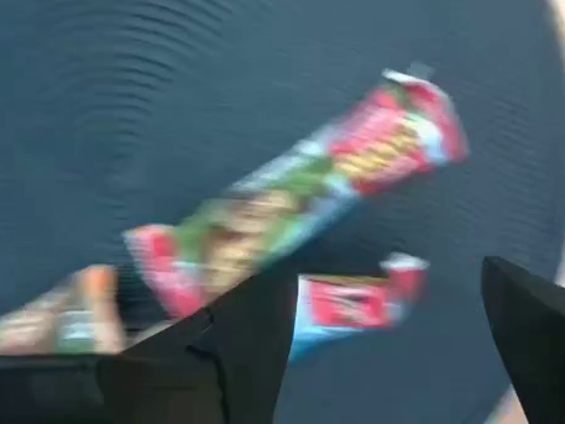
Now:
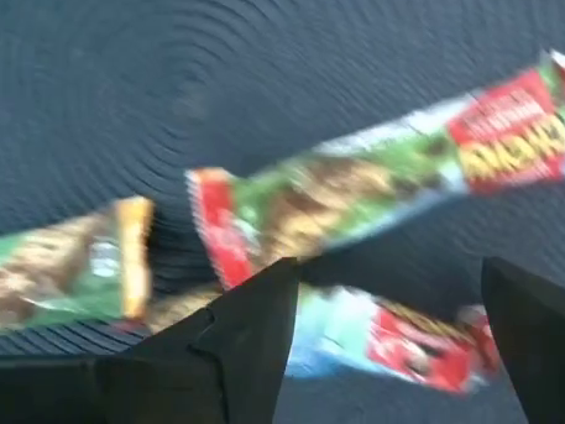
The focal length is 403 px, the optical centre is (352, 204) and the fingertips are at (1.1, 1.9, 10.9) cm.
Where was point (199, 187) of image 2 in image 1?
[144, 242]
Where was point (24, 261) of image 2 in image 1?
[3, 342]
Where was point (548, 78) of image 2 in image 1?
[392, 92]
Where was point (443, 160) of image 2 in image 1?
[330, 173]
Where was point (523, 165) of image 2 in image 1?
[393, 162]
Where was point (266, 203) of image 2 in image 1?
[199, 242]
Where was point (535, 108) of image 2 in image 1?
[389, 117]
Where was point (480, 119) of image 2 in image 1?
[349, 135]
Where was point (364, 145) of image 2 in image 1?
[267, 177]
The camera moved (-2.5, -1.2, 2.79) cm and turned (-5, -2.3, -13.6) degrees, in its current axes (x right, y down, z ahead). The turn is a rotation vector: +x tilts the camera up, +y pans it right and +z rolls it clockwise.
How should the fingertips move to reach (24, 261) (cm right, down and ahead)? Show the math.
In image 1: (3, 342)
Lens distortion: small
With the camera's turn undone = (3, 342) rotated by (5, 2.3, 13.6) degrees = (18, 221)
Parallax in y = 221 - 261 = -40 px
Pixels from centre = 221 - 204 = 17 px
Depth = (focal length * move down - pixels from centre * move ahead) / parallax = (403 * (-1.2) - 17 * 2.79) / (-40) = (-483.6 - 47.43) / (-40) = -531.03 / (-40) = 13.3 cm
Right of the camera ≈ -11.0 cm
Down from the camera ≈ 1.9 cm
Offset = (right, down, depth) - fingertips = (-11.0, 1.9, 13.3) - (1.1, 1.9, 10.9) = (-12.1, 0.0, 2.4) cm
Between the fingers? no
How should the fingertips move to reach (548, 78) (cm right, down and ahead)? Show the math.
In image 1: (392, 92)
Lens distortion: small
With the camera's turn undone = (392, 92) rotated by (5, 2.3, 13.6) degrees = (440, 68)
Parallax in x = 440 - 548 = -108 px
Pixels from centre = 440 - 352 = 88 px
Depth = (focal length * move right - pixels from centre * move ahead) / parallax = (403 * (-2.5) - 88 * 2.79) / (-108) = (-1007.5 - 245.52) / (-108) = -1253.02 / (-108) = 11.6 cm
Right of the camera = (x - centre x) * depth / focal length = (548 - 352) * 11.6 / 403 = 5.6 cm
Down from the camera = (y - centre y) * depth / focal length = (78 - 204) * 11.6 / 403 = -3.6 cm
Offset = (right, down, depth) - fingertips = (5.6, -3.6, 11.6) - (1.1, 1.9, 10.9) = (4.5, -5.5, 0.7) cm
Between the fingers? no
